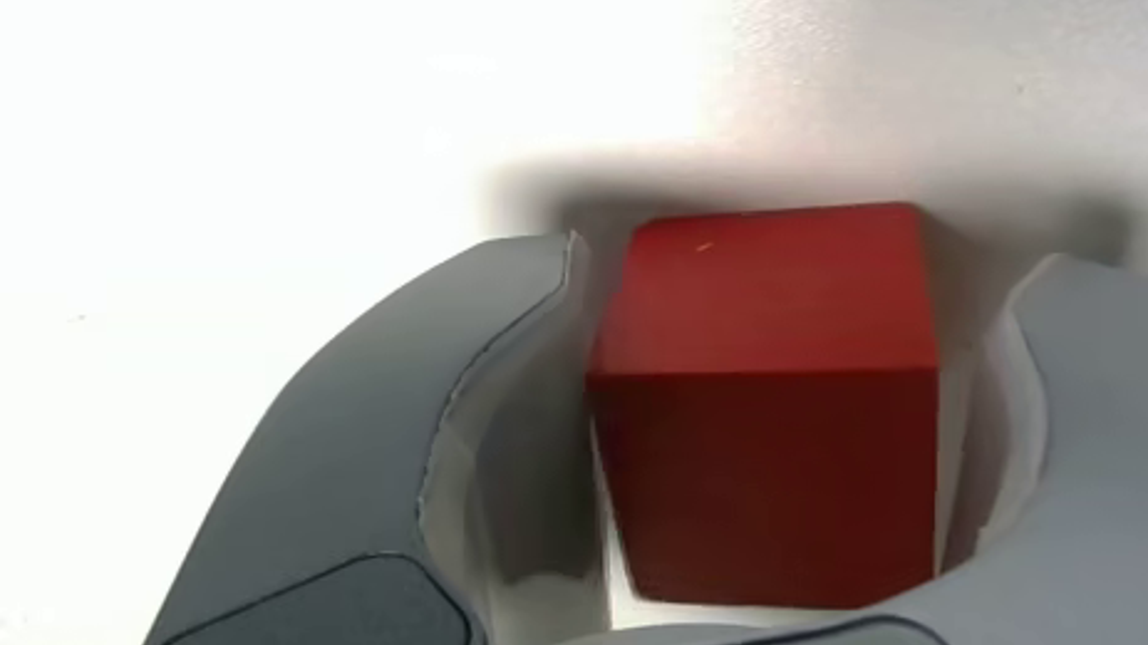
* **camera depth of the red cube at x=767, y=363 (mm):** 111
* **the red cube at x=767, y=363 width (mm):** 39
